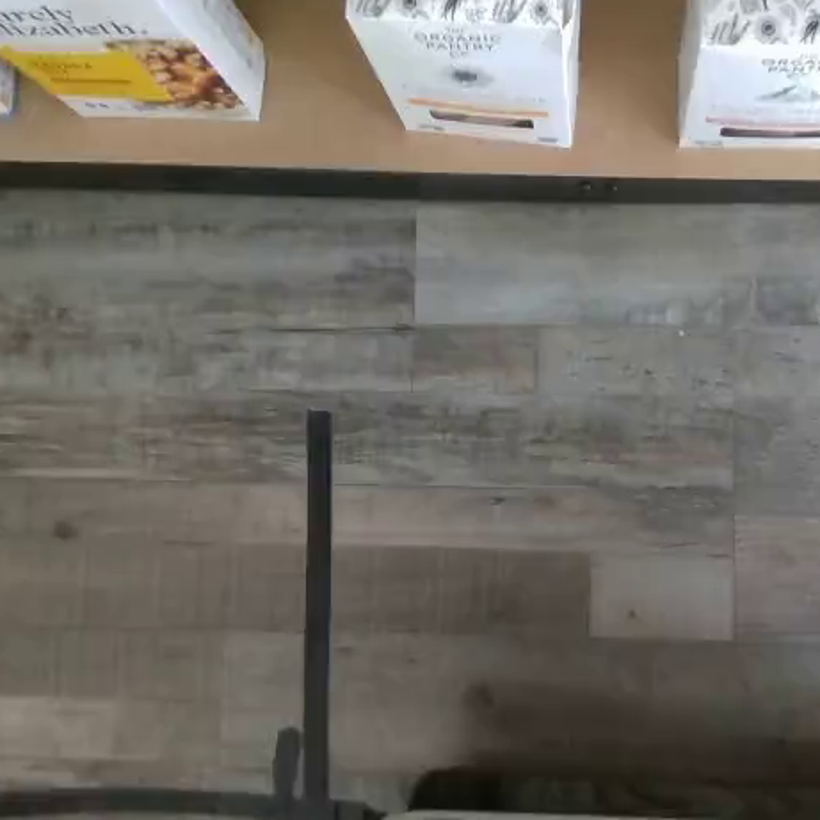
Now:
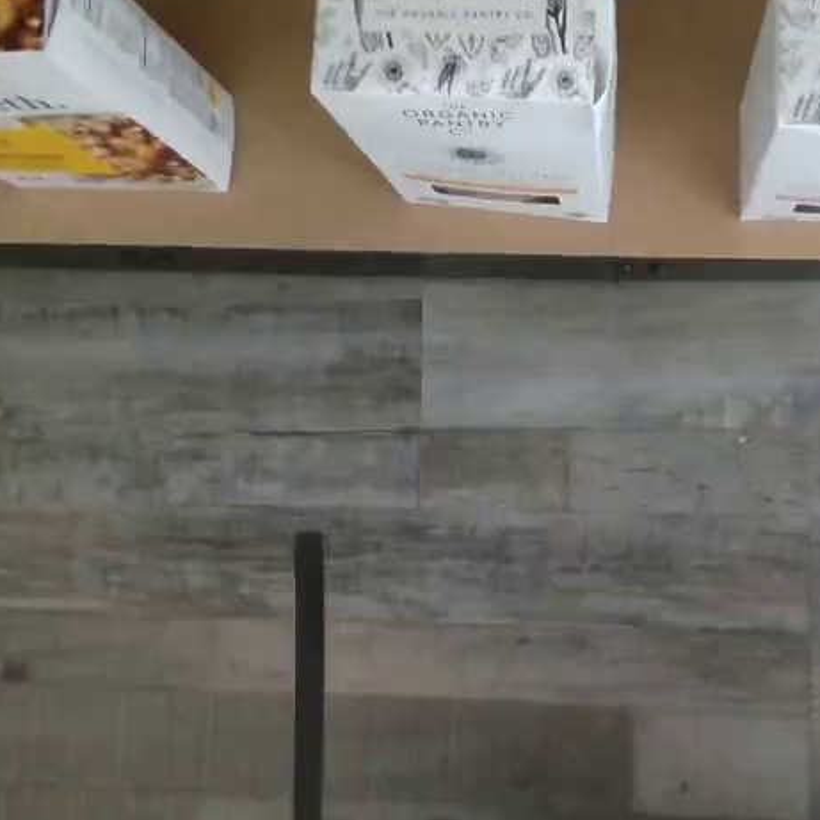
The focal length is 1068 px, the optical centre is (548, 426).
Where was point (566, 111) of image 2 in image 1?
[541, 35]
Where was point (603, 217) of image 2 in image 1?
[568, 142]
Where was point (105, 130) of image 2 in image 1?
[173, 56]
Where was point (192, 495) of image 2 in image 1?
[220, 382]
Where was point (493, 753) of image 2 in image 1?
[475, 592]
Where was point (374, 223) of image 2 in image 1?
[379, 146]
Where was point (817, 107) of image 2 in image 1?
[729, 33]
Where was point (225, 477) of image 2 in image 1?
[248, 367]
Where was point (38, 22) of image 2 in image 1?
out of view
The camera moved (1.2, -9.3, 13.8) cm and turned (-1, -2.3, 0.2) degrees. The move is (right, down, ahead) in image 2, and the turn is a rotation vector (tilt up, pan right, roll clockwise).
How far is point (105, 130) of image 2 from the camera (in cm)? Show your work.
Match in image 1: (173, 56)
Lens distortion: small
Without the rotation = (173, 56) rotated by (1, 2.3, -0.2) degrees = (217, 41)
Parallax in x = 217 - 105 = 112 px
Pixels from centre = 217 - 548 = -331 px
Depth = (focal length * move right - pixels from centre * move ahead) / parallax = (1068 * 1.2 - (-331) * 13.8) / 112 = (1281.6 - (-4567.8)) / 112 = 5849.4 / 112 = 52.2 cm
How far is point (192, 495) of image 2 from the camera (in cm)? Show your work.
Match in image 1: (220, 382)
Lens distortion: small
Without the rotation = (220, 382) rotated by (1, 2.3, -0.2) degrees = (266, 365)
Parallax in y = 365 - 495 = -130 px
Pixels from centre = 365 - 426 = -61 px
Depth = (focal length * move down - pixels from centre * move ahead) / parallax = (1068 * (-9.3) - (-61) * 13.8) / (-130) = (-9932.4 - (-841.8)) / (-130) = -9090.6 / (-130) = 69.9 cm
